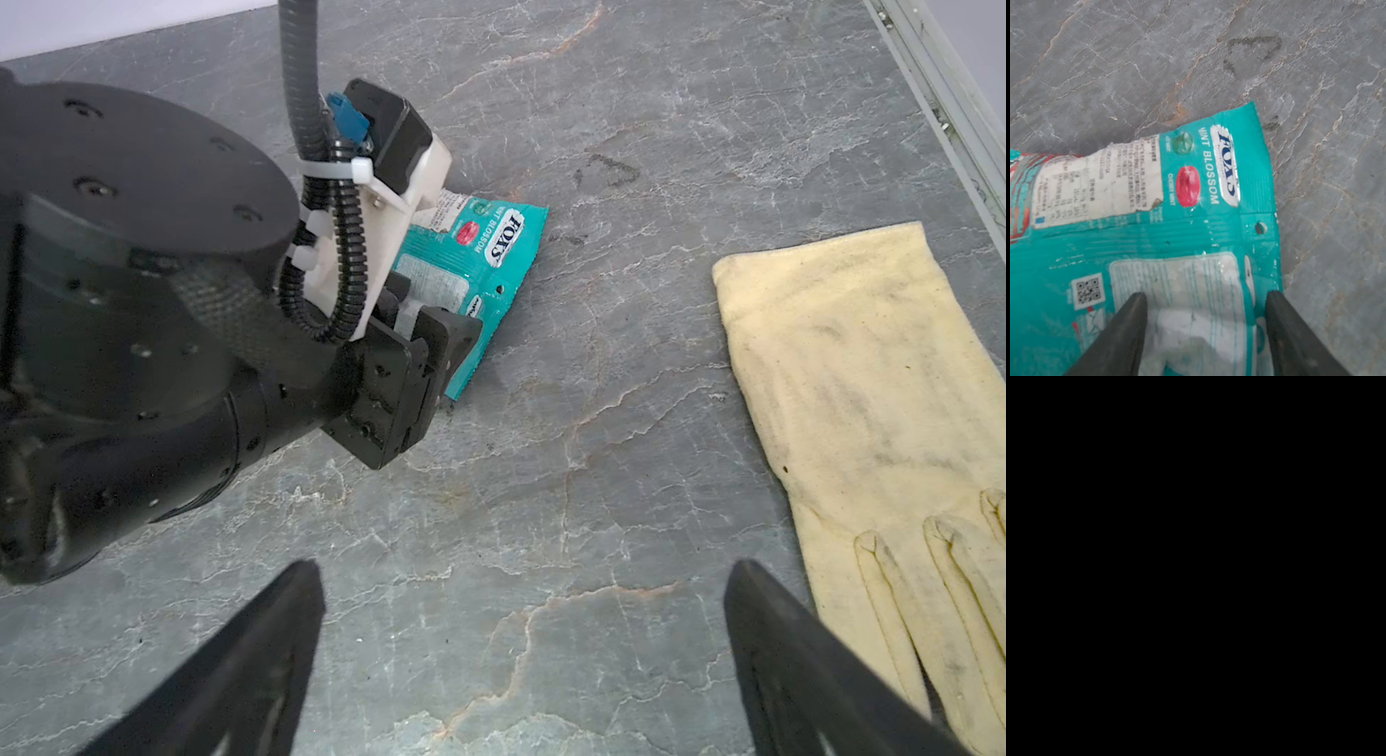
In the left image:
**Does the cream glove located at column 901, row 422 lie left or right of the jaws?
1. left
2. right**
2

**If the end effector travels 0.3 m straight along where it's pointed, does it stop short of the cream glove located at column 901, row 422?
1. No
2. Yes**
1

